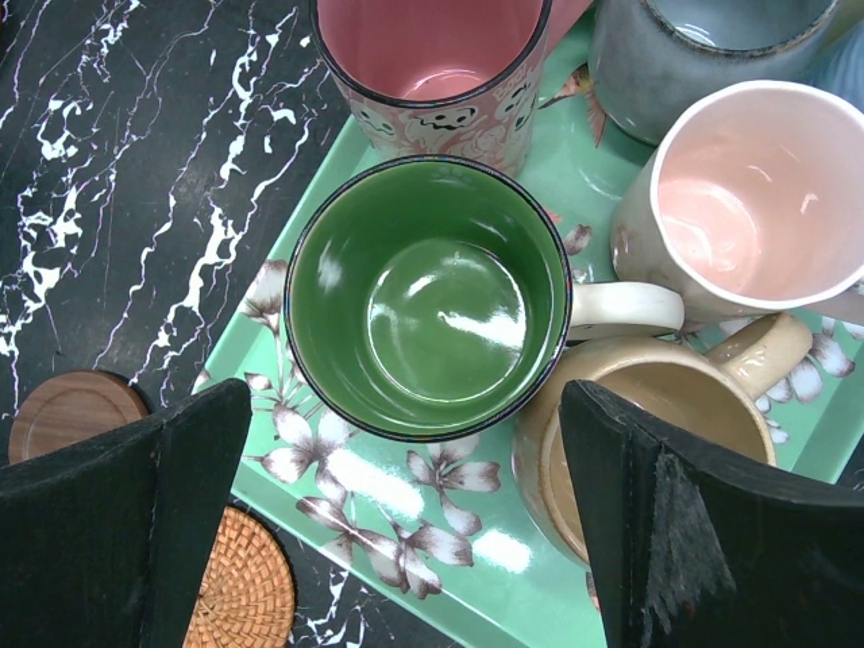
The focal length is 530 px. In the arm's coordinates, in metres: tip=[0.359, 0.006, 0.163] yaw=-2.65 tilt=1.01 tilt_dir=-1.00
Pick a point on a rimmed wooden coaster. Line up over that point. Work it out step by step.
Rimmed wooden coaster: at (76, 405)
Where the gripper would land: (443, 391)
Offset right in the image: about -0.219 m
Offset up in the image: about -0.008 m
Image right, in the arm's axes = (cos(yaw), sin(yaw)) = (cos(-2.65), sin(-2.65)) = (-0.882, -0.472)
Image up, in the arm's axes = (-sin(yaw), cos(yaw)) = (0.472, -0.882)
Move = offset right * image right + offset up * image up = -0.219 * (-0.882, -0.472) + (-0.008) * (0.472, -0.882) = (0.189, 0.110) m
Target = tip + move = (0.359, 0.006) + (0.189, 0.110) = (0.548, 0.116) m
Distance to move = sqrt(0.189^2 + 0.110^2) = 0.219 m
Lined up before the move (within 0.02 m)? 0.219 >= 0.02, so no
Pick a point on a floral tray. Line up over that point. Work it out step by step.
Floral tray: at (429, 523)
Where the gripper would land: (443, 391)
Offset right in the image: about -0.008 m
Offset up in the image: about -0.070 m
Image right, in the arm's axes = (cos(yaw), sin(yaw)) = (cos(-2.65), sin(-2.65)) = (-0.882, -0.472)
Image up, in the arm's axes = (-sin(yaw), cos(yaw)) = (0.472, -0.882)
Move = offset right * image right + offset up * image up = -0.008 * (-0.882, -0.472) + (-0.070) * (0.472, -0.882) = (-0.026, 0.066) m
Target = tip + move = (0.359, 0.006) + (-0.026, 0.066) = (0.333, 0.072) m
Distance to move = sqrt((-0.026)^2 + 0.066^2) = 0.071 m
Lined up before the move (within 0.02 m)? 0.071 >= 0.02, so no
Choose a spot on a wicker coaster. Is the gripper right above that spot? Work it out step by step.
Wicker coaster: at (245, 608)
Where the gripper would land: (443, 391)
Offset right in the image: about -0.112 m
Offset up in the image: about -0.120 m
Image right, in the arm's axes = (cos(yaw), sin(yaw)) = (cos(-2.65), sin(-2.65)) = (-0.882, -0.472)
Image up, in the arm's axes = (-sin(yaw), cos(yaw)) = (0.472, -0.882)
Move = offset right * image right + offset up * image up = -0.112 * (-0.882, -0.472) + (-0.120) * (0.472, -0.882) = (0.042, 0.159) m
Target = tip + move = (0.359, 0.006) + (0.042, 0.159) = (0.401, 0.165) m
Distance to move = sqrt(0.042^2 + 0.159^2) = 0.164 m
Lined up (within 0.02 m)? 0.164 >= 0.02, so no
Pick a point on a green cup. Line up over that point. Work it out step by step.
Green cup: at (434, 303)
Where the gripper would land: (443, 391)
Offset right in the image: about -0.005 m
Offset up in the image: about 0.047 m
Image right, in the arm's axes = (cos(yaw), sin(yaw)) = (cos(-2.65), sin(-2.65)) = (-0.882, -0.472)
Image up, in the arm's axes = (-sin(yaw), cos(yaw)) = (0.472, -0.882)
Move = offset right * image right + offset up * image up = -0.005 * (-0.882, -0.472) + 0.047 * (0.472, -0.882) = (0.027, -0.039) m
Target = tip + move = (0.359, 0.006) + (0.027, -0.039) = (0.386, -0.033) m
Distance to move = sqrt(0.027^2 + (-0.039)^2) = 0.047 m
Lined up before the move (within 0.02 m)? 0.047 >= 0.02, so no
